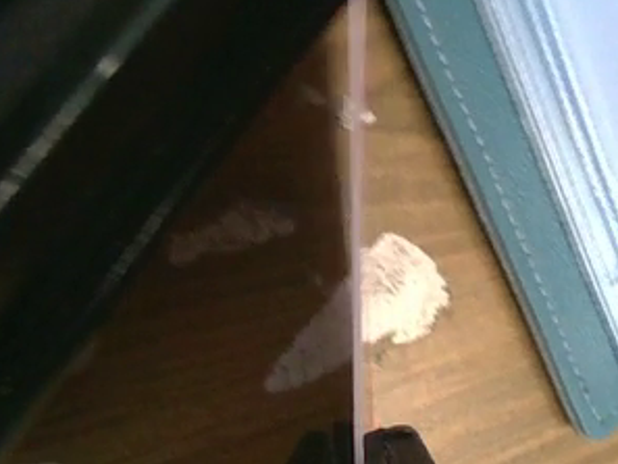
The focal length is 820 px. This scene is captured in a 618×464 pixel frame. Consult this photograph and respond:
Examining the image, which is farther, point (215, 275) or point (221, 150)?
point (215, 275)

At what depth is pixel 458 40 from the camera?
123 mm

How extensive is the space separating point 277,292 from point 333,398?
0.02 meters

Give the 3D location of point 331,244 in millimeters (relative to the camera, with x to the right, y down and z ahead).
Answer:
(4, 2, 125)

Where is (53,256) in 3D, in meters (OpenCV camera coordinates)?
(-0.021, 0.002, 0.067)

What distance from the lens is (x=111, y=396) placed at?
11.3cm

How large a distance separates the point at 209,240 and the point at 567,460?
0.276ft

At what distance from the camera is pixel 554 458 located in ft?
0.50

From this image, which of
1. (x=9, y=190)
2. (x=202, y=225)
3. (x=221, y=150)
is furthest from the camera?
(x=202, y=225)

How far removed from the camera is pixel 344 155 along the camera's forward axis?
0.406 ft

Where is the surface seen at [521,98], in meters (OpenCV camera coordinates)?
(0.034, -0.021, 0.127)

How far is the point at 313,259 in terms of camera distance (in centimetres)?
12.4

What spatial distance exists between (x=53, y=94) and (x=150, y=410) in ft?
0.21

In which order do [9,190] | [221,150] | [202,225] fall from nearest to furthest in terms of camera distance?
[9,190] → [221,150] → [202,225]

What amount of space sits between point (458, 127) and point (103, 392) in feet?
0.21

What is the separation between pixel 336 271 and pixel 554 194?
39 millimetres

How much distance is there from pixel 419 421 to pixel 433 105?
52mm

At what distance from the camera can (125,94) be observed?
2.60 inches

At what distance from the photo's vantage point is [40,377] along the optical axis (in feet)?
0.24

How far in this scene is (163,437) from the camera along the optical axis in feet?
0.38

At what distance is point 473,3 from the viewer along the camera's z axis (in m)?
0.12

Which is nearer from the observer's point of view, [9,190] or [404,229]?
[9,190]

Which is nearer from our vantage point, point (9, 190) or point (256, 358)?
point (9, 190)
